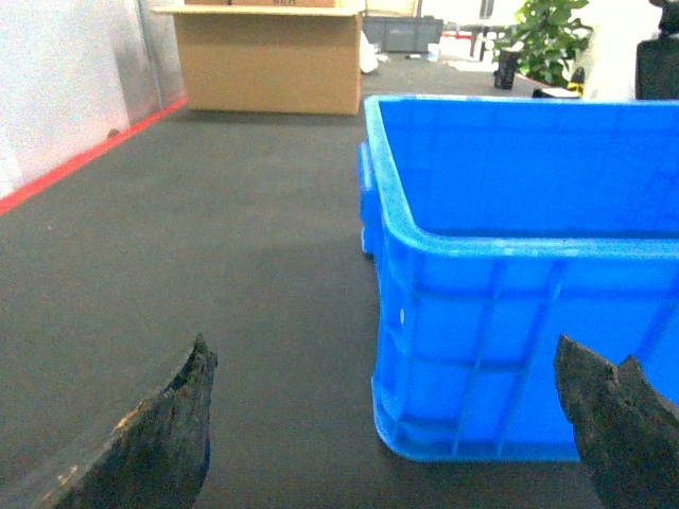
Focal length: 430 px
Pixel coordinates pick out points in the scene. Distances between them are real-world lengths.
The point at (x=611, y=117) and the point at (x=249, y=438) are 0.484 m apart.
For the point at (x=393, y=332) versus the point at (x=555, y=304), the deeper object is the point at (x=393, y=332).
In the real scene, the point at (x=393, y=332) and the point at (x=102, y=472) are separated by 0.198 m, point to point.
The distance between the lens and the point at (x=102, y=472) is 0.067 m.
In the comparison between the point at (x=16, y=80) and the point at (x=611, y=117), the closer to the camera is the point at (x=611, y=117).
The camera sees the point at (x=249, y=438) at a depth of 0.300 m.
